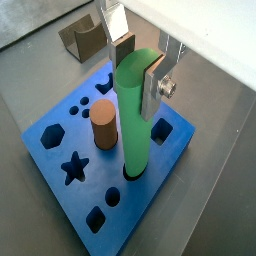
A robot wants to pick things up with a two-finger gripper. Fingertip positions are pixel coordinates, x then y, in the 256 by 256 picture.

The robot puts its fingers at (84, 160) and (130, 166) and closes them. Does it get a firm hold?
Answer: No

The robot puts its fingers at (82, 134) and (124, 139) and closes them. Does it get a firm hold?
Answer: Yes

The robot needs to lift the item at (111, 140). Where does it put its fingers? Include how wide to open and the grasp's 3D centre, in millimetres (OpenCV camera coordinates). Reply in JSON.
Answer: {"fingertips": [[86, 132], [122, 123]], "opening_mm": 62, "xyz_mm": [-34, -2, 265]}

